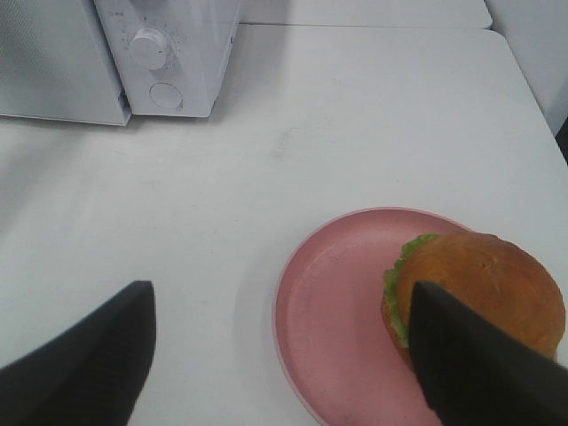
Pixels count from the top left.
Report the depth value at the plate near (328, 311). [meters] Digits only.

0.367

For this image, determine the depth of the surface at (197, 122). [meters] Digits only.

0.541

Depth reading at the surface at (482, 170)? [meters] Digits only.

0.483

i need the depth for the burger near (475, 294)
[meters] Digits only.

0.279

So how far away from us is the surface at (256, 258) in this picture? [meters] Digits only.

0.412

